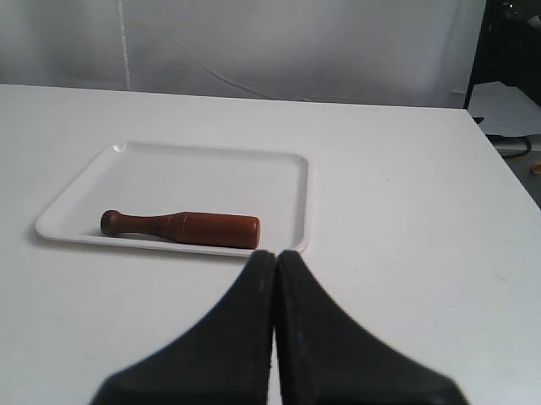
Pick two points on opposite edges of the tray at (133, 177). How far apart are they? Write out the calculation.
Real span ≈ 26.5 cm
Opposite edges: (64, 189), (309, 208)
Apparent span = √((309 − 64)² + (208 − 189)²) = 246 px
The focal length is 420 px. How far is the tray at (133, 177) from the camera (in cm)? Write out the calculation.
Depth = focal length × real span / apparent span = 420 × 26.5 / 246 = 45.2 cm
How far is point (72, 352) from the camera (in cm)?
29.8
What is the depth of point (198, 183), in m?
0.486
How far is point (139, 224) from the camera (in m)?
0.394
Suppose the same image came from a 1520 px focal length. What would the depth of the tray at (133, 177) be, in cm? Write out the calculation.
Depth = focal length × real span / apparent span = 1520 × 26.5 / 246 = 163.7 cm
